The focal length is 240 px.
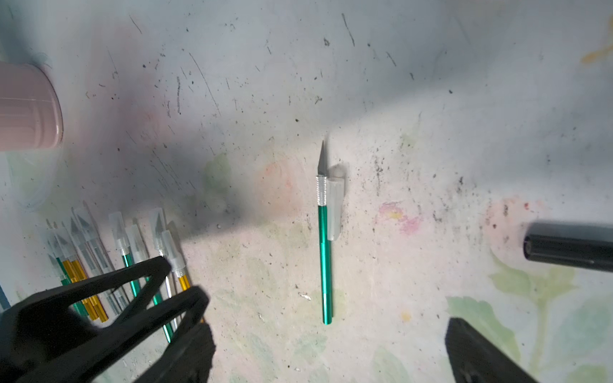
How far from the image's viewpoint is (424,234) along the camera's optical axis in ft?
0.499

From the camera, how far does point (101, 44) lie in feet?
0.823

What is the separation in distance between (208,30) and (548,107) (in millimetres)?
225

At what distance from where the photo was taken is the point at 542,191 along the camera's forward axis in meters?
0.119

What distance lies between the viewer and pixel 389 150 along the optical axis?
0.151 metres

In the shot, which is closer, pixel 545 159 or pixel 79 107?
pixel 545 159

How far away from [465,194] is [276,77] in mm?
144

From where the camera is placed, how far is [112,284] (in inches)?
7.20

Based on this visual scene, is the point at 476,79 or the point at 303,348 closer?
the point at 476,79

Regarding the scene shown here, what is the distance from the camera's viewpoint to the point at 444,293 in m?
0.154

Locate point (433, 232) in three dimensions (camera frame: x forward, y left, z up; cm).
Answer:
(14.9, -8.2, -2.5)

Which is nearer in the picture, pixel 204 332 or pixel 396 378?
pixel 204 332

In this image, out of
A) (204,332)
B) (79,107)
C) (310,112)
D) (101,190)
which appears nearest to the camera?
(204,332)

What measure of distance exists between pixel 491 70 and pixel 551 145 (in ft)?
0.152

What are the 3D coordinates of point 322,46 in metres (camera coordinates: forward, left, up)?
(0.156, -0.011, 0.087)

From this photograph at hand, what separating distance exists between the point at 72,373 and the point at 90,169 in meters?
0.285

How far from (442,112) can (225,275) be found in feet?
0.753

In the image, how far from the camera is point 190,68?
8.24 inches

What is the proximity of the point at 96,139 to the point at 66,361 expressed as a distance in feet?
0.868

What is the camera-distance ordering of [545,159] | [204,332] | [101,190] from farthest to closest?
[101,190], [545,159], [204,332]

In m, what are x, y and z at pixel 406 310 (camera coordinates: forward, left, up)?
(0.169, -0.072, -0.080)

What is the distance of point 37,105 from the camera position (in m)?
0.288

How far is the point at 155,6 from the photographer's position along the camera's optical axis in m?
0.211
